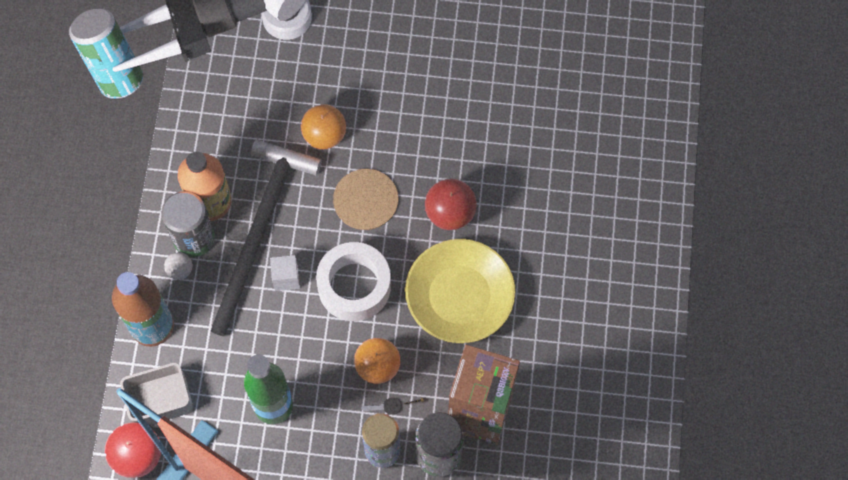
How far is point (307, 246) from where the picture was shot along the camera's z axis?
2.394 m

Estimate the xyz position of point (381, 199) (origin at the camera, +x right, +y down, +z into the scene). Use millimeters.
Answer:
(-68, -64, 2417)

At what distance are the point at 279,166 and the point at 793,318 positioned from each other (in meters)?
1.263

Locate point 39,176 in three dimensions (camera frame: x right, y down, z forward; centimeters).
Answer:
(-82.1, -13.6, 324.6)

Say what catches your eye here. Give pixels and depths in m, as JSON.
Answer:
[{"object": "coaster", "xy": [365, 199], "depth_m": 2.417}, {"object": "bottle", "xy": [142, 309], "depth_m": 2.190}]

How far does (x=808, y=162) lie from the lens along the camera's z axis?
128.44 inches

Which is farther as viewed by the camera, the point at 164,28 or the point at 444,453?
the point at 164,28

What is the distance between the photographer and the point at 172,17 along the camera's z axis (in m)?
2.156

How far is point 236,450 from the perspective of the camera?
2281 mm

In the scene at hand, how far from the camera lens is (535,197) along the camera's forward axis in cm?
242.3

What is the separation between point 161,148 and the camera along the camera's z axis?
245.1 cm

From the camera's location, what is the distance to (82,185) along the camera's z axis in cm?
323.9

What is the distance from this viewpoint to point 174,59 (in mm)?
2506

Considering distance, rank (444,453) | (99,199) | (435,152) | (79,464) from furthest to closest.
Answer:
1. (99,199)
2. (79,464)
3. (435,152)
4. (444,453)

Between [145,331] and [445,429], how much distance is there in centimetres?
47.7

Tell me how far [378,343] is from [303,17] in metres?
0.578

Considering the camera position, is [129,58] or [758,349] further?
[758,349]

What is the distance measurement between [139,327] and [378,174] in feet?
1.509
